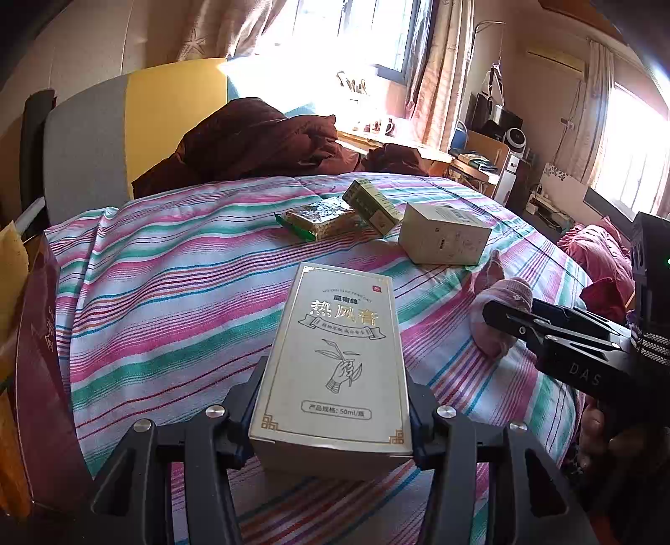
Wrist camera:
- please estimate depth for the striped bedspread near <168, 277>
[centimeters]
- about 17.7 cm
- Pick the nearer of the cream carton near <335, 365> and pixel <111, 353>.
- the cream carton near <335, 365>
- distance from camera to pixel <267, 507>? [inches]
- about 3.2 in
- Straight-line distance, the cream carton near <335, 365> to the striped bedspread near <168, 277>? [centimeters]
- about 16.2 cm
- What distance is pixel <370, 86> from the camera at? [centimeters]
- about 100.8 cm
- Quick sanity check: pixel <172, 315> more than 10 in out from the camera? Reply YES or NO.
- NO
